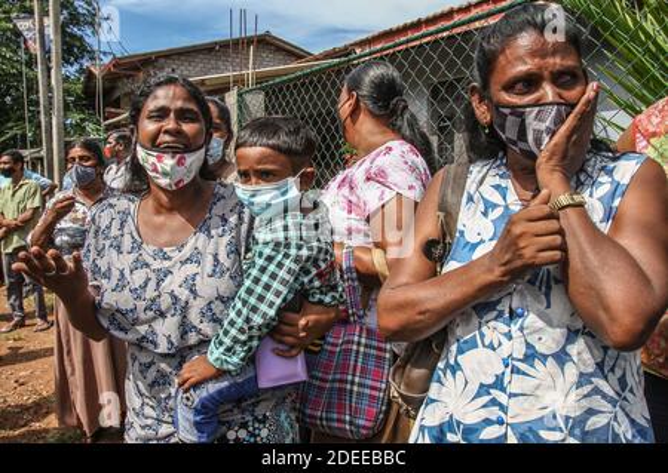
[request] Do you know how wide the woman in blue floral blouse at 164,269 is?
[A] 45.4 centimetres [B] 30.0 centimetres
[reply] A
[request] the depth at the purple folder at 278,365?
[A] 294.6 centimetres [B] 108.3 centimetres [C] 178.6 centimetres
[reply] C
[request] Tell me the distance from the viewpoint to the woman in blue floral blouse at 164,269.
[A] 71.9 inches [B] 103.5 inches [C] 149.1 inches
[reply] A
